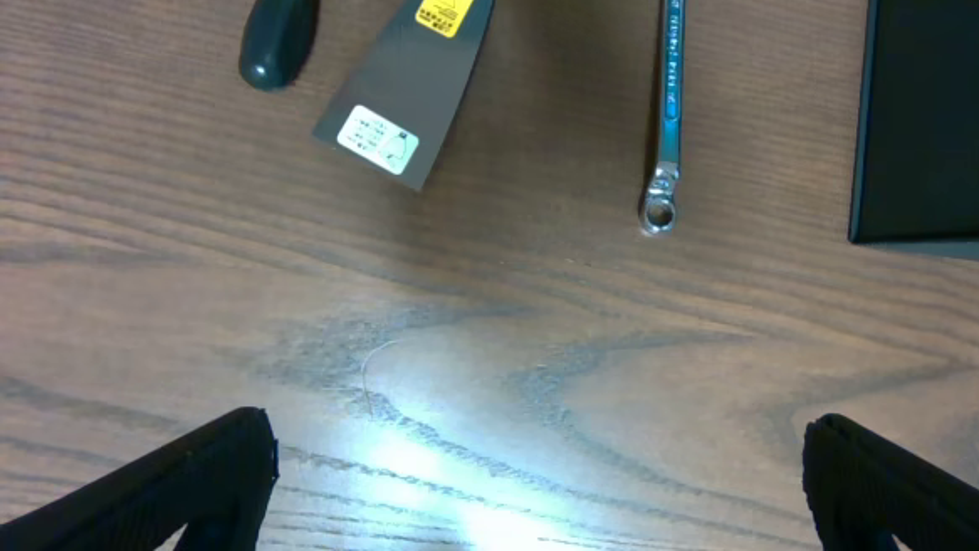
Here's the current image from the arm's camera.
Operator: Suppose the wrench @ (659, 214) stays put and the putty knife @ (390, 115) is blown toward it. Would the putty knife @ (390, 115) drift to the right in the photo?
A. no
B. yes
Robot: B
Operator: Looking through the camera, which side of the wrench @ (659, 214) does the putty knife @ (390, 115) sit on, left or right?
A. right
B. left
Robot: B
